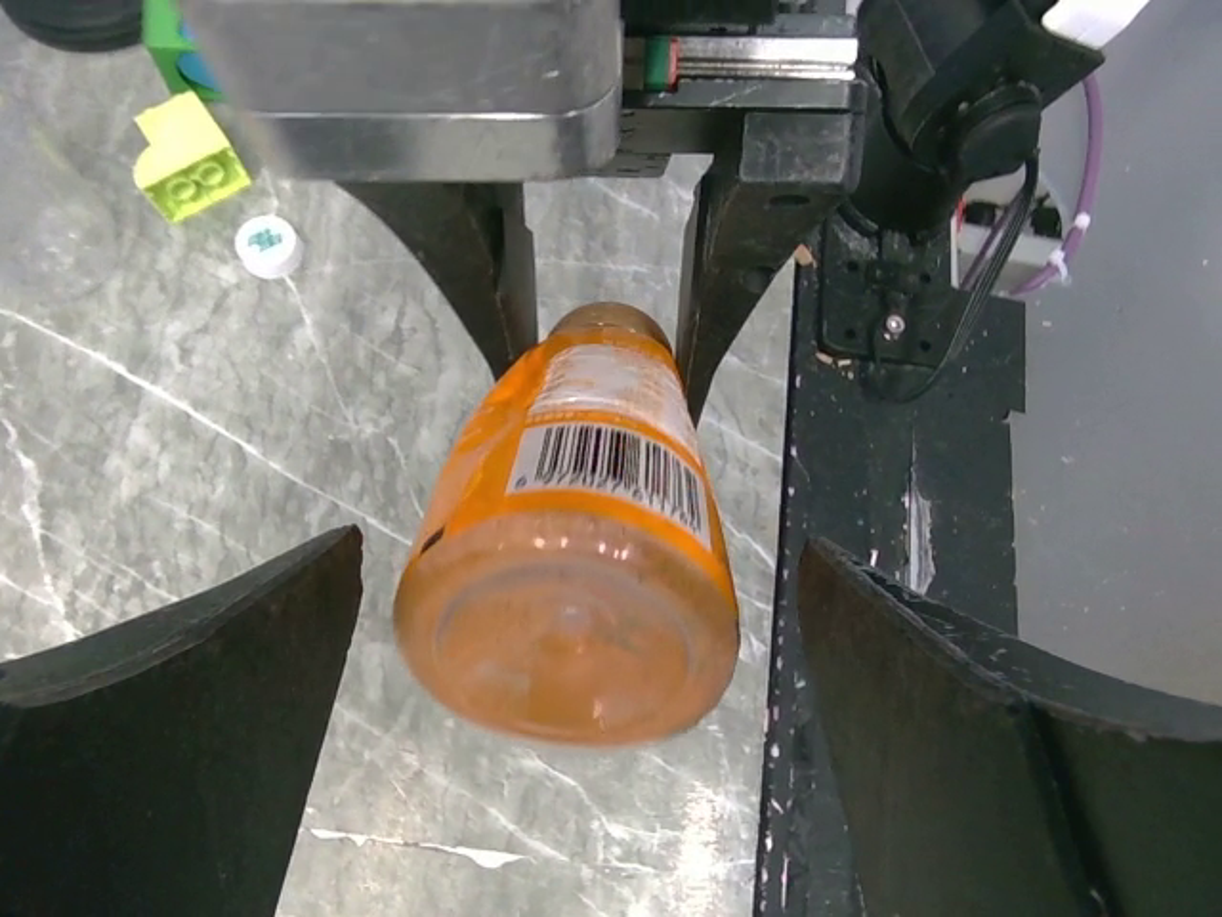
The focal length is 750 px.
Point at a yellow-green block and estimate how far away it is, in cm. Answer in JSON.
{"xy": [188, 170], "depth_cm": 37.2}
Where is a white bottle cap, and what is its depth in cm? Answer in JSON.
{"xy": [270, 243], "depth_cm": 37.4}
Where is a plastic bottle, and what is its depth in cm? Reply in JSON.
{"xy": [566, 610], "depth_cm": 12.1}
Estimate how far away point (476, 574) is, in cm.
11.7
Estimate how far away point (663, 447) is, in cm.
13.5
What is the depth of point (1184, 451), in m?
0.389
